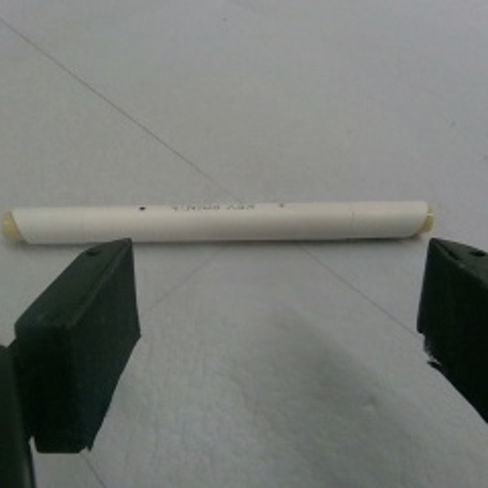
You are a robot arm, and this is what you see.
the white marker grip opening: 0.5 in
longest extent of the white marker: 5.9 in
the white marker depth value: 5.9 in
